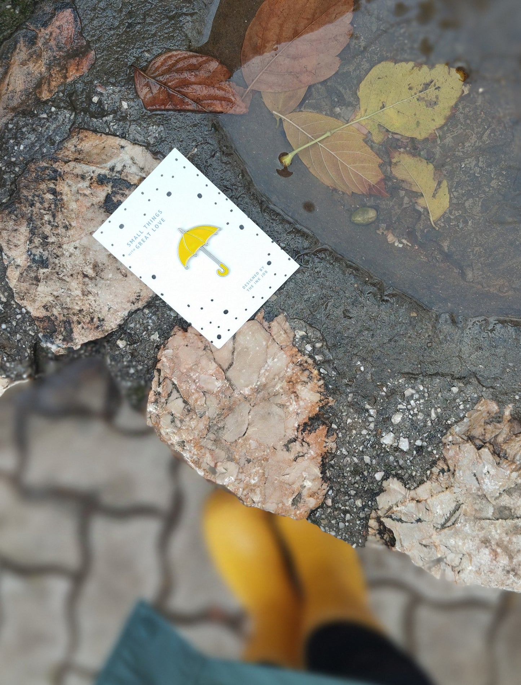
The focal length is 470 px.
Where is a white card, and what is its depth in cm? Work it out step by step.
Pixel: (195, 249)
Opposite edges: (132, 193), (259, 307)
Size in pixels = √((259 − 132)² + (307 − 193)²) = 171 px
Actual size ≈ 8.6 cm
Distance from the camera = focal length × actual size ÷ size in pixels = 470 × 8.6 ÷ 171 = 23.6 cm
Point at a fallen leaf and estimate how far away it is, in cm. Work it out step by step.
Pixel: (188, 84)
Opposite edges: (135, 76), (240, 94)
Size in pixels = √((240 − 135)² + (94 − 76)²) = 107 px
Actual size ≈ 5.3 cm
Distance from the camera = focal length × actual size ÷ size in pixels = 470 × 5.3 ÷ 107 = 23.3 cm
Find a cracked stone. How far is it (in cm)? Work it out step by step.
Pixel: (244, 414)
Opposite edges: (175, 331), (320, 500)
Size in pixels = √((320 − 175)² + (500 − 331)²) = 223 px
Actual size ≈ 11.1 cm
Distance from the camera = focal length × actual size ÷ size in pixels = 470 × 11.1 ÷ 223 = 23.4 cm
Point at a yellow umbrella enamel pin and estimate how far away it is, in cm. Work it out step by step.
Pixel: (198, 245)
Opposite edges: (179, 228), (228, 273)
Size in pixels = √((228 − 179)² + (273 − 228)²) = 67 px
Actual size ≈ 3.3 cm
Distance from the camera = focal length × actual size ÷ size in pixels = 470 × 3.3 ÷ 67 = 23.1 cm
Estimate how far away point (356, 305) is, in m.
0.240
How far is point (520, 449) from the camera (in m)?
0.234
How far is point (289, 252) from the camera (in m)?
0.241
